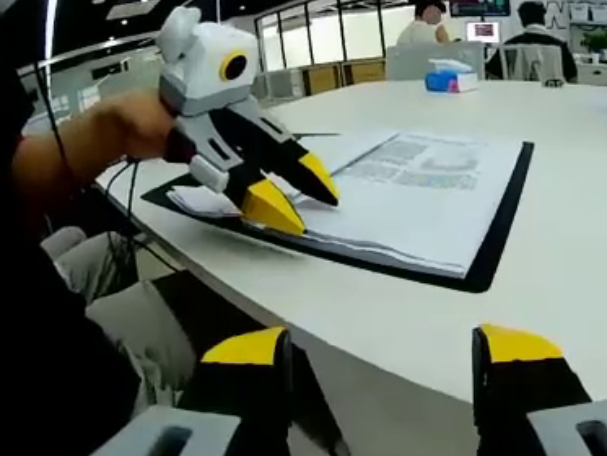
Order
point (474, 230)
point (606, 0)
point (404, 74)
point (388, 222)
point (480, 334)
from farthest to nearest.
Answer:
point (606, 0)
point (404, 74)
point (388, 222)
point (474, 230)
point (480, 334)

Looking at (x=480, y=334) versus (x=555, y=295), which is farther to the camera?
(x=555, y=295)

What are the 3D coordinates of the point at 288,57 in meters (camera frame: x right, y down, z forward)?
(-0.365, -2.957, 5.537)

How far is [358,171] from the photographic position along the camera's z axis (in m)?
0.373

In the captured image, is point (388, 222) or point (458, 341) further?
point (388, 222)

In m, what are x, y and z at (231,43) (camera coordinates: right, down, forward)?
(-0.061, -0.137, 0.232)

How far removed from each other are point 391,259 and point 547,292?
0.103 meters

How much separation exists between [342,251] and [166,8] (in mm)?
6525

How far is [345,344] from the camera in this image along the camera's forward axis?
6.83 inches

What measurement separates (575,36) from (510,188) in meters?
4.967

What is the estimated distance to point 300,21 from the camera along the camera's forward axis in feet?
17.037

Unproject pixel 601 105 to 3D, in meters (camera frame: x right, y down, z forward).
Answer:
(0.655, -0.263, 0.513)

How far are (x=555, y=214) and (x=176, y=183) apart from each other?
1.654 ft

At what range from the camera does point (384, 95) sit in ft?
3.118

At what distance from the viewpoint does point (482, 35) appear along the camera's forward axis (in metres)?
2.617

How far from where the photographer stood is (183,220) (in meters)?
0.375

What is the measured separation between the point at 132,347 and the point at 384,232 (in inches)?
14.69

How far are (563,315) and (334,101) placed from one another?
95.1cm

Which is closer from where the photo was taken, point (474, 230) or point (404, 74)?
point (474, 230)

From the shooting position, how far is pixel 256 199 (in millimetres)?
242

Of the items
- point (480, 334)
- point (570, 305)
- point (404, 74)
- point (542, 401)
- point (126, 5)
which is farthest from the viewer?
point (126, 5)

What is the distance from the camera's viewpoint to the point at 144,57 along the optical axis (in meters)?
5.119

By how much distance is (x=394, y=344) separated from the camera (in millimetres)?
164
